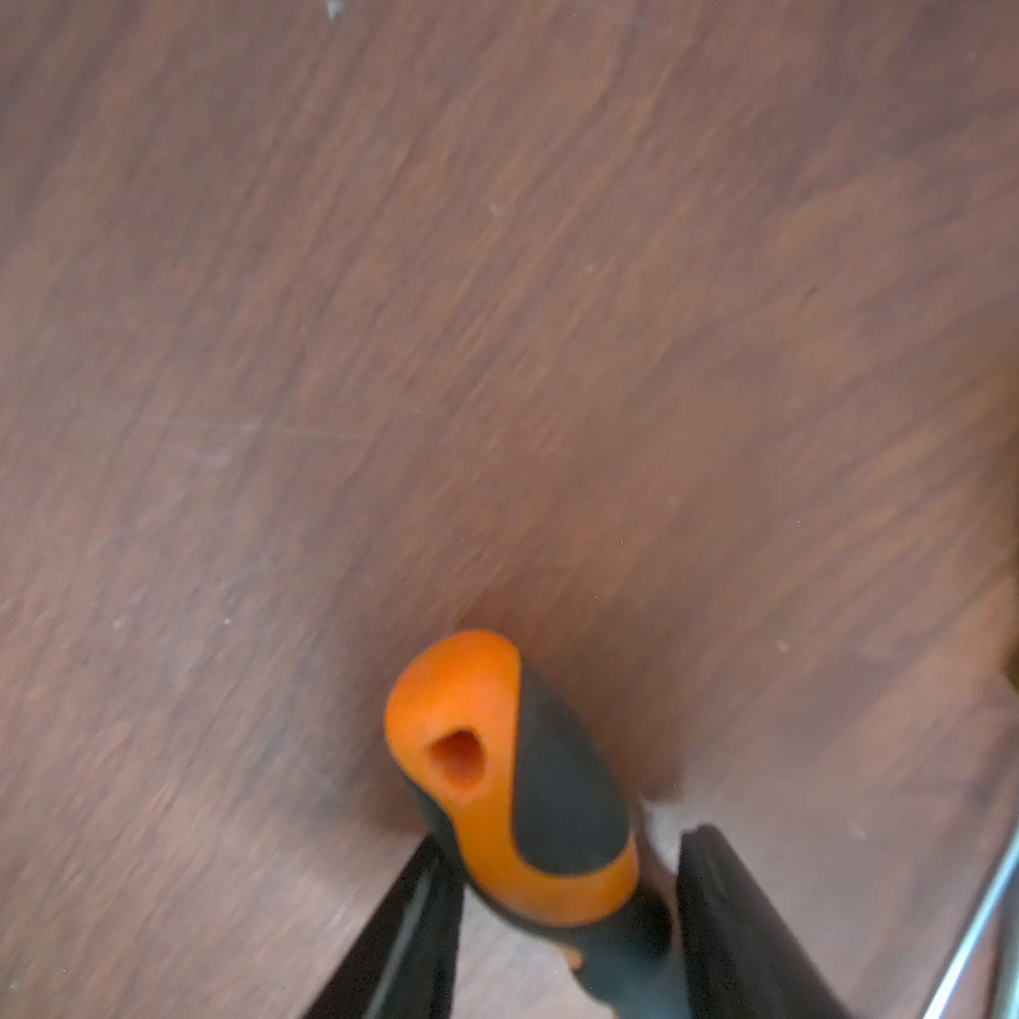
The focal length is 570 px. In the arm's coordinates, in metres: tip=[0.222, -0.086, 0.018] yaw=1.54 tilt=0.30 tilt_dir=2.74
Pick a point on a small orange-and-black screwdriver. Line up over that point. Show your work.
Small orange-and-black screwdriver: at (523, 795)
Going straight down, the gripper lands at: (577, 844)
Error right in the picture ≈ -0.009 m
Error up in the picture ≈ 0.021 m
Picture right, in the arm's axes = (cos(yaw), sin(yaw)) = (cos(1.54), sin(1.54)) = (0.031, 1.000)
Picture up, in the arm's axes = (-sin(yaw), cos(yaw)) = (-1.000, 0.031)
Move = error right * picture right + error up * picture up = -0.009 * (0.031, 1.000) + 0.021 * (-1.000, 0.031) = (-0.021, -0.008) m
Goal = tip + move = (0.222, -0.086) + (-0.021, -0.008) = (0.201, -0.094) m
Length of the move = sqrt((-0.021)^2 + (-0.008)^2) = 0.022 m
Lined up already (within 0.02 m)? 0.022 >= 0.02, so no
